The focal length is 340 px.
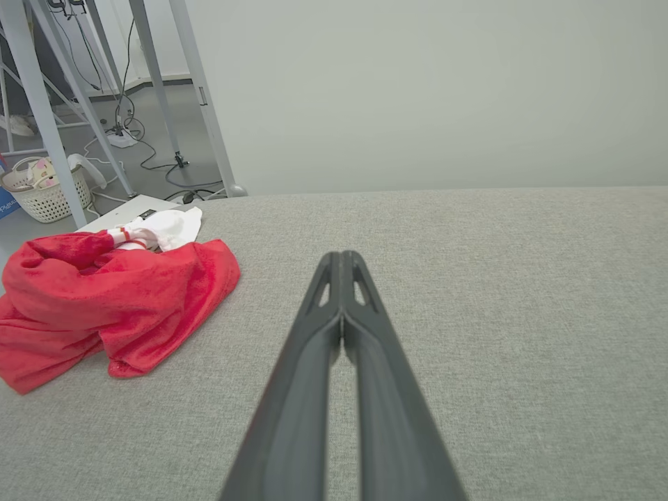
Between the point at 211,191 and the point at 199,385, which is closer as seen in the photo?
the point at 199,385

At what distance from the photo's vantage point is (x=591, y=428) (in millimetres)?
193

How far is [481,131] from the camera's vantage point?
0.557 m

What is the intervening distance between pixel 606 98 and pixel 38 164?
1.501 m

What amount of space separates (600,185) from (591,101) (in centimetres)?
15.7

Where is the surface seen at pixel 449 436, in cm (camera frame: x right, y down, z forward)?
(6.7, 10.7, 19.8)

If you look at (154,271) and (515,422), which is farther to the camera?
(154,271)

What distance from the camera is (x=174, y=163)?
134.4cm

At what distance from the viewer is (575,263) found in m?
0.290

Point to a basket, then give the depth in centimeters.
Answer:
(47, 195), 101.6 centimeters

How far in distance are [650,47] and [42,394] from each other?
794 mm

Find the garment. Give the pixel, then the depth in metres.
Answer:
[99,299], 0.208 metres

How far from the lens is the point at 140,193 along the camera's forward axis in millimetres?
1174

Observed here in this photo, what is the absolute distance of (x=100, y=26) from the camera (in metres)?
1.629

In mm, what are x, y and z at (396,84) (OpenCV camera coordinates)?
(100, -265, 530)

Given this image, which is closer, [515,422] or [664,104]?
[515,422]

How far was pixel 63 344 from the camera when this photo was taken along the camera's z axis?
0.232 metres

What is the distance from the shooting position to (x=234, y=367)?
9.53 inches

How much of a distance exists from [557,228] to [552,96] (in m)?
0.301
